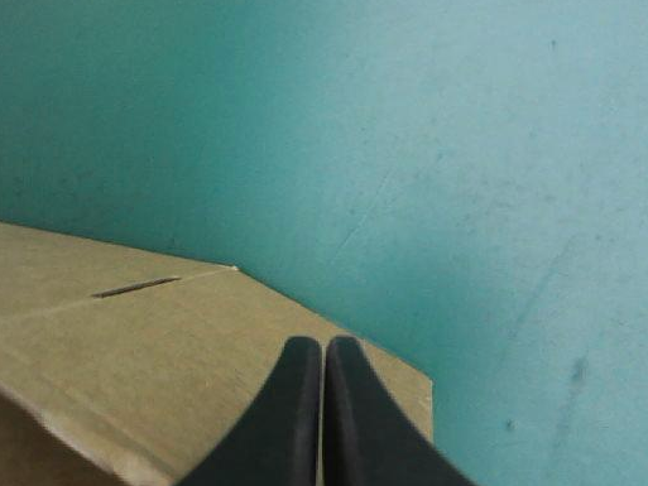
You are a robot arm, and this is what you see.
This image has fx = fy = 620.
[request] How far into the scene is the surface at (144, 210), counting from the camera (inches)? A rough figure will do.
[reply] 12 inches
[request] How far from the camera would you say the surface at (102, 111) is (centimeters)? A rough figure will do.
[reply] 31 centimeters
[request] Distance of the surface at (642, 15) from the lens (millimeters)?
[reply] 272 millimeters
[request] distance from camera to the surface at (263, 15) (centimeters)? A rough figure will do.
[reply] 30 centimeters
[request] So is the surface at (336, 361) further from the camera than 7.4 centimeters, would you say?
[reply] Yes
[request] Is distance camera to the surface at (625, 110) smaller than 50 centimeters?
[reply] Yes
